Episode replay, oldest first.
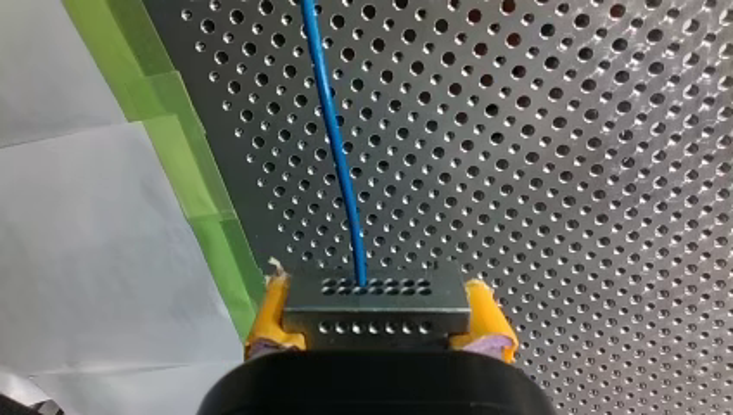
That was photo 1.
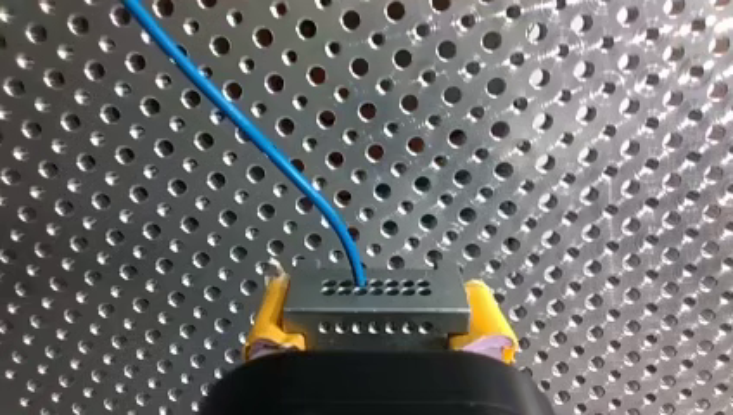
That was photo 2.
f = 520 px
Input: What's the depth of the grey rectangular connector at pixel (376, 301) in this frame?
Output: About 0.124 meters
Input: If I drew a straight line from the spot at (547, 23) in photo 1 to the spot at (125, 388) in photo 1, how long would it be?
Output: About 0.519 meters
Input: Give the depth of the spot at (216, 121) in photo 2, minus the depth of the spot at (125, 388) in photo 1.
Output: -0.294 meters
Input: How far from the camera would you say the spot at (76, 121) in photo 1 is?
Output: About 0.374 meters
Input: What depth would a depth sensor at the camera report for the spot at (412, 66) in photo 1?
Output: About 0.337 meters
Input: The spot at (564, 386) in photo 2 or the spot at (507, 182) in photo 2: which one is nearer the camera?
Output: The spot at (507, 182) in photo 2
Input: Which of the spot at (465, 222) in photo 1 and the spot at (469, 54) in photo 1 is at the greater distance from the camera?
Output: The spot at (465, 222) in photo 1
